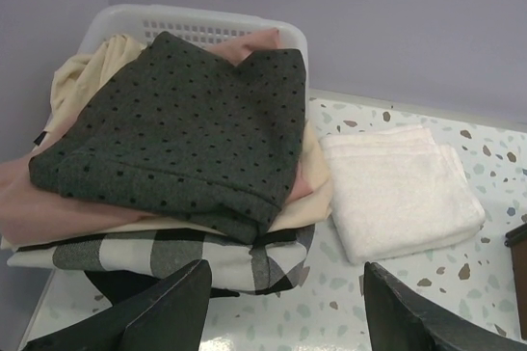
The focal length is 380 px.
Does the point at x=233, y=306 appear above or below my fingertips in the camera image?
The point at x=233, y=306 appears below the fingertips in the camera image.
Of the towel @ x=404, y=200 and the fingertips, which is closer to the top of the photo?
The towel @ x=404, y=200 is nearer the top of the photo than the fingertips.
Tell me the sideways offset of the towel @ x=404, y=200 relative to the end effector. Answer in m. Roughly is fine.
About 0.13 m to the right.
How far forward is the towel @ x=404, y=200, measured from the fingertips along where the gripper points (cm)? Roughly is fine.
It's 25 cm.
